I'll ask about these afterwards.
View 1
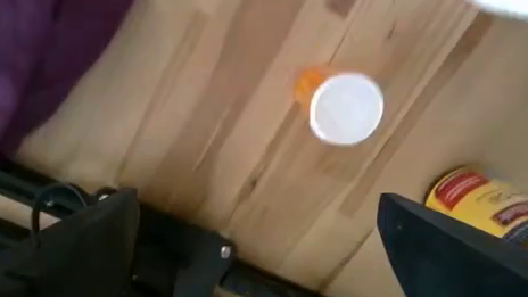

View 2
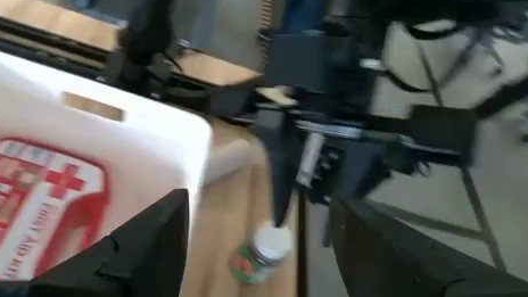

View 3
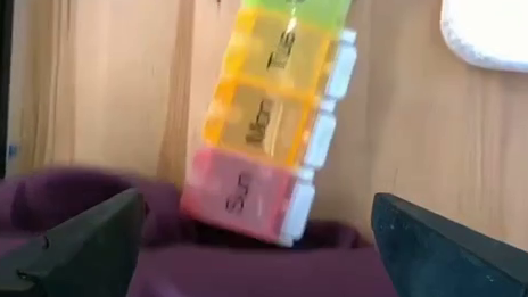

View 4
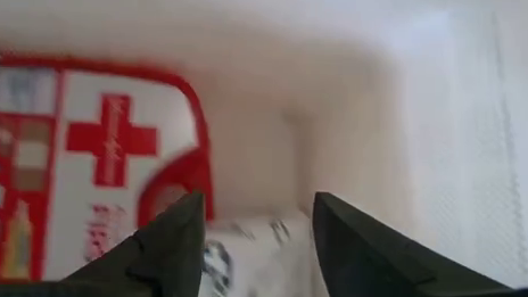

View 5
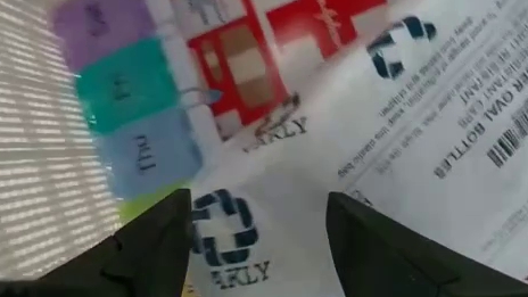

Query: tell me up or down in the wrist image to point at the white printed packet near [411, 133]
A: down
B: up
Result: B: up
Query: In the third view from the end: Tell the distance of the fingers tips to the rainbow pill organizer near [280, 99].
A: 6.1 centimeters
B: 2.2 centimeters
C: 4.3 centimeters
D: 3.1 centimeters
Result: A: 6.1 centimeters
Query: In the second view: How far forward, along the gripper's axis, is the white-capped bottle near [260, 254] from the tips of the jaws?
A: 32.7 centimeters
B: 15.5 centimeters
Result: A: 32.7 centimeters
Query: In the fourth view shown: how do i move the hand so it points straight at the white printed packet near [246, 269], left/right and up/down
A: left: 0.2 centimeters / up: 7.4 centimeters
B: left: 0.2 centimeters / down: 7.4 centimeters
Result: B: left: 0.2 centimeters / down: 7.4 centimeters
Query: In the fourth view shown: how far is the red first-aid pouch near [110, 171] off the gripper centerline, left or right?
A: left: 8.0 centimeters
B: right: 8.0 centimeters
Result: A: left: 8.0 centimeters
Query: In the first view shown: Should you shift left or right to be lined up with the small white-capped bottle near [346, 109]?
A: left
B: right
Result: B: right
